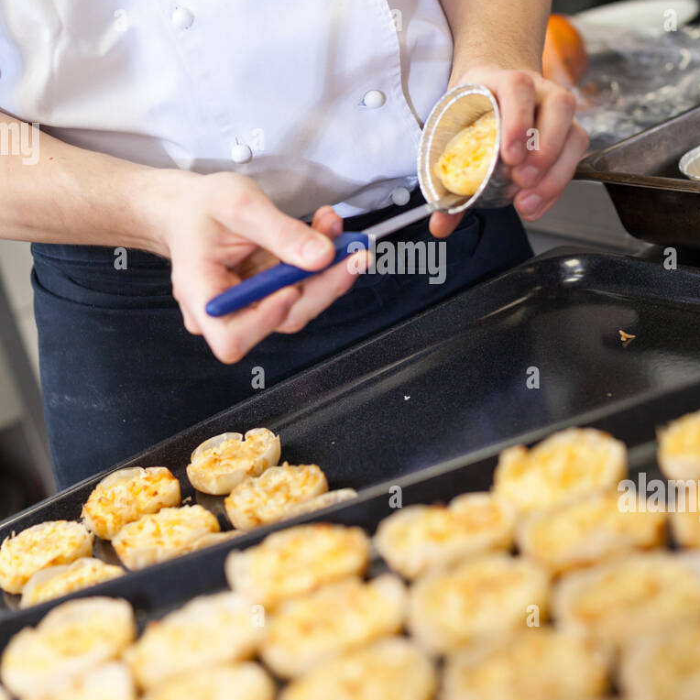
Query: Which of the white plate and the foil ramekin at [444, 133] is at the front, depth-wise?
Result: The foil ramekin
